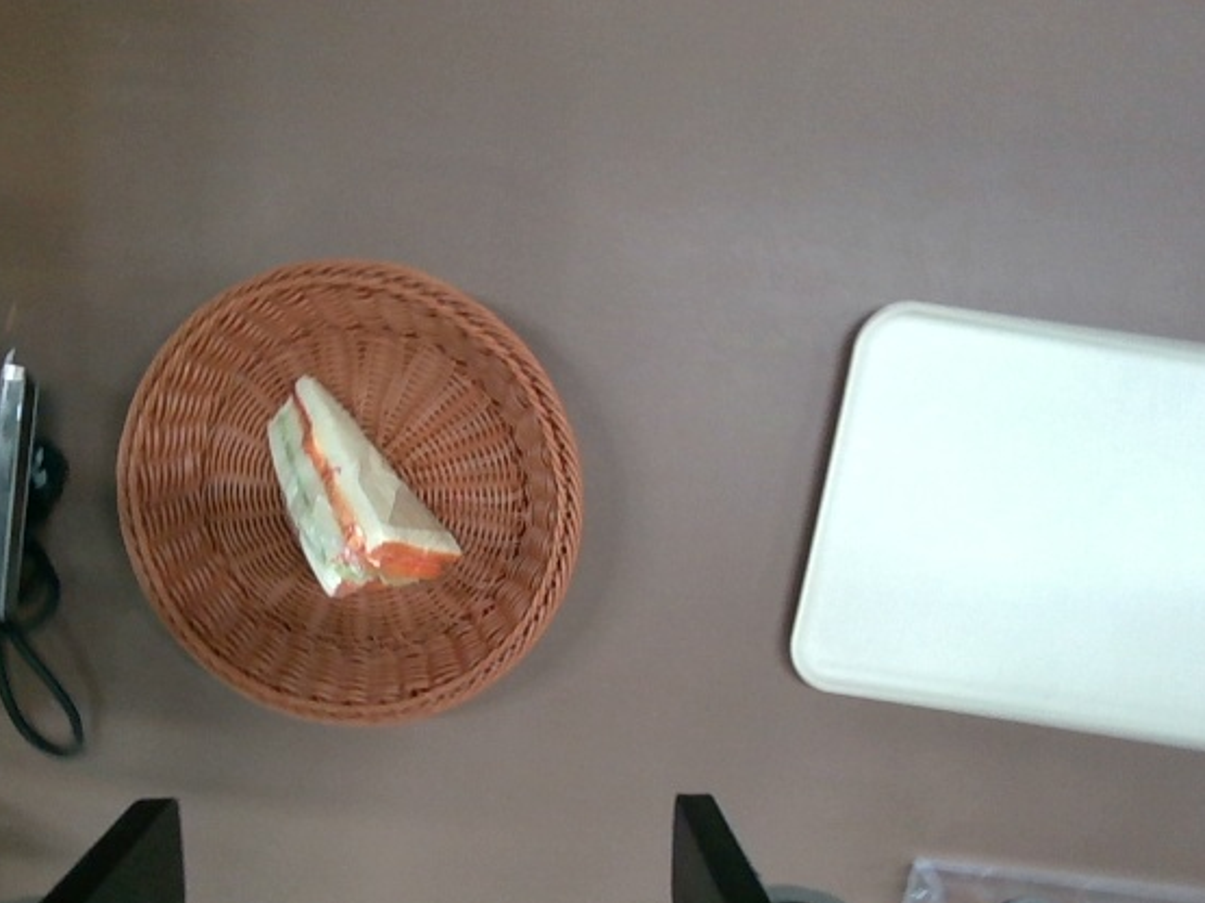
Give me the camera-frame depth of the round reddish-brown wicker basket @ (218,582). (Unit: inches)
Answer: ~22.5 inches
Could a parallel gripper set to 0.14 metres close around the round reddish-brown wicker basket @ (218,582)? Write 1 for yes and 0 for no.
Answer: 0
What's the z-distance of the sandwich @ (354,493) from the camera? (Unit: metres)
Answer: ~0.470 metres
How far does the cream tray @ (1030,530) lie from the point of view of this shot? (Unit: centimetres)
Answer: ~57.3 centimetres
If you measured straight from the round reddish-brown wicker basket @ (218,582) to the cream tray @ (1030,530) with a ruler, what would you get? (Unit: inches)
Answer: ~21.9 inches
